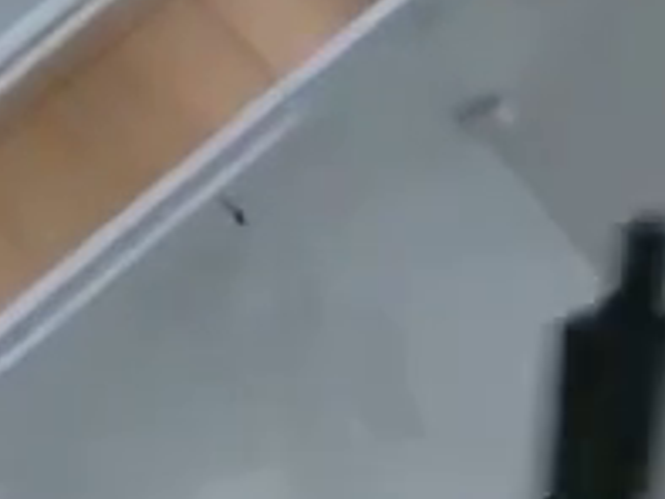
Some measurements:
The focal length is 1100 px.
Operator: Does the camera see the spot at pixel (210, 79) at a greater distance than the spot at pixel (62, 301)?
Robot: yes
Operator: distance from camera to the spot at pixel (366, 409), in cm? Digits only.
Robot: 20.9
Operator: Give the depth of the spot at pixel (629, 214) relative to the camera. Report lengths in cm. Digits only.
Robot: 18.6
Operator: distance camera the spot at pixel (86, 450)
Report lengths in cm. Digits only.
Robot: 20.2
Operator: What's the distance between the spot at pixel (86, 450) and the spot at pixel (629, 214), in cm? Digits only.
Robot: 10.4
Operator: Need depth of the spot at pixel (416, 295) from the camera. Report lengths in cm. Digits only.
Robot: 21.1
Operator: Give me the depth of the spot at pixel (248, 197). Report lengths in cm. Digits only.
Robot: 20.7
